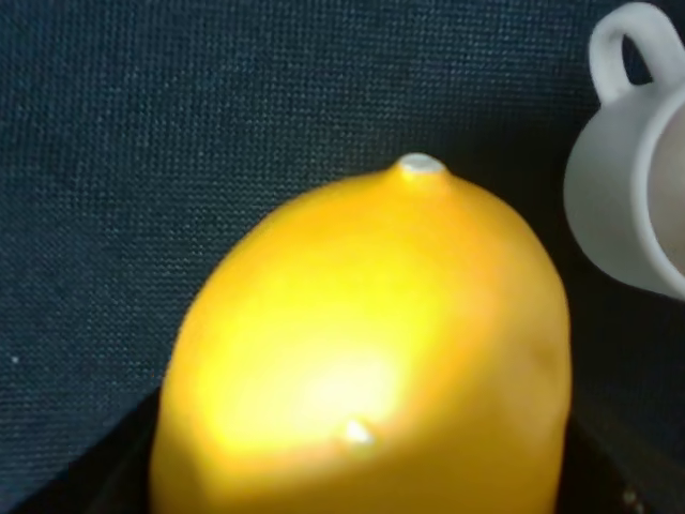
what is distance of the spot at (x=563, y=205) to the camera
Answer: Approximately 17.9 cm.
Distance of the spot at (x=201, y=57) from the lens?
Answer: Approximately 16.2 cm.
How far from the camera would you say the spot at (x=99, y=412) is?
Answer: Approximately 17.0 cm.
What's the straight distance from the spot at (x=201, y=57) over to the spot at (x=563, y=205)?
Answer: Approximately 10.3 cm.
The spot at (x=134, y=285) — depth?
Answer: Approximately 16.7 cm.
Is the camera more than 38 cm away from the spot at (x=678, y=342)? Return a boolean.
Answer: False
